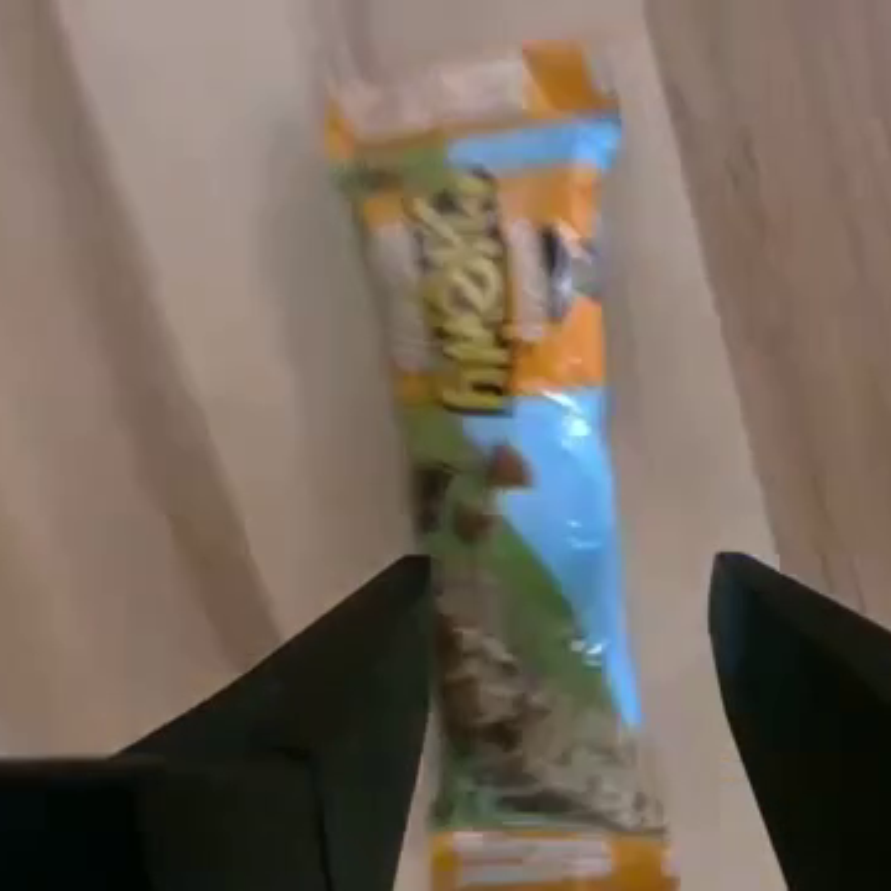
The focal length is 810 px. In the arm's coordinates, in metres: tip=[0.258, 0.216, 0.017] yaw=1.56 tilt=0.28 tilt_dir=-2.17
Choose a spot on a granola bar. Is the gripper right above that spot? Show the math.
Granola bar: pixel (520, 471)
Spot straight below the gripper: (584, 560)
Offset right in the image ≈ -0.009 m
Offset up in the image ≈ 0.013 m
Image right, in the arm's axes = (cos(yaw), sin(yaw)) = (cos(1.56), sin(1.56)) = (0.011, 1.000)
Image up, in the arm's axes = (-sin(yaw), cos(yaw)) = (-1.000, 0.011)
Move = offset right × image right + offset up × image up = -0.009 × (0.011, 1.000) + 0.013 × (-1.000, 0.011) = (-0.013, -0.009) m
Goal = tip + move = (0.258, 0.216) + (-0.013, -0.009) = (0.245, 0.207) m
Distance to move = √((-0.013)² + (-0.009)²) = 0.016 m
Lined up (within 0.02 m)? 0.016 < 0.02, so yes
